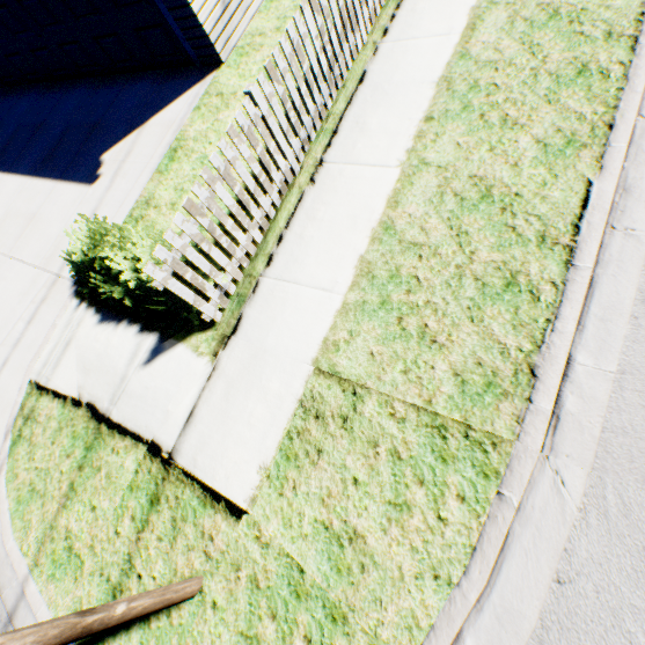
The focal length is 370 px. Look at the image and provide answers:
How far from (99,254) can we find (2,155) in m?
7.54

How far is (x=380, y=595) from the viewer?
2.85m

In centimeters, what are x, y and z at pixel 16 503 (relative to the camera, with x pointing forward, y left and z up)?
(452, 387, -228)

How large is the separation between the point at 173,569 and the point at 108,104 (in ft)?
30.9

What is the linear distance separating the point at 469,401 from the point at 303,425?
155cm

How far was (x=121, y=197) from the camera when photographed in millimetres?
6655

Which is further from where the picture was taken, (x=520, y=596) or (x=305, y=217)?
(x=305, y=217)

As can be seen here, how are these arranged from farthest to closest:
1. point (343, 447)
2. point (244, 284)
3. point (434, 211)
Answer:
point (244, 284), point (434, 211), point (343, 447)

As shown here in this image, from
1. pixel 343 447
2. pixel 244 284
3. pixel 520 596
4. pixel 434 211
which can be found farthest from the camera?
pixel 244 284

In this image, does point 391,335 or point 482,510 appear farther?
point 391,335

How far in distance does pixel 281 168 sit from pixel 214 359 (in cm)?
262

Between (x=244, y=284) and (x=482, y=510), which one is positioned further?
(x=244, y=284)

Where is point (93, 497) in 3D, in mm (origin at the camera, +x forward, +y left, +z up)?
(4151, 2652, -2019)

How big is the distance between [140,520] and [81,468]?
119cm

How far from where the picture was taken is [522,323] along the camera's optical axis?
3.32m

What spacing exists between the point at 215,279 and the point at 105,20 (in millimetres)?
7047

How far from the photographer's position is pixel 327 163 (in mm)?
4996

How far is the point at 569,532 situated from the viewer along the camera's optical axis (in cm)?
272

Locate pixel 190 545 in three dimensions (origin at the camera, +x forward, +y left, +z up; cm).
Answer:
(353, 130, -219)

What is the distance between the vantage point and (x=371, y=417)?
11.3 feet

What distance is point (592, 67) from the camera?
13.6 feet

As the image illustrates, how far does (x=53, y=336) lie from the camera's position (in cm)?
560

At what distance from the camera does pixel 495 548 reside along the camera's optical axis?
8.99ft
